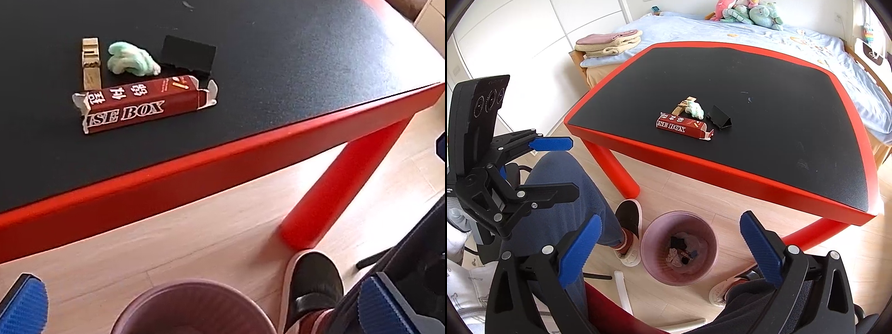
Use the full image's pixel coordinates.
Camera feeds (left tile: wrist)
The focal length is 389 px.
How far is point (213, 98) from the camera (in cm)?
26.3
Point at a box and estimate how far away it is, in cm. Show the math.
Pixel: (143, 106)
Endpoints: (142, 79), (150, 120)
Size in pixels = sqrt((150 - 142)^2 + (120 - 79)^2) = 42 px
Physical size: about 2.8 cm
Distance = focal length * physical size / size in pixels = 389 * 2.8 / 42 = 25.9 cm
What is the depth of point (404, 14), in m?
1.57
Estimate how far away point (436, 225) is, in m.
0.30
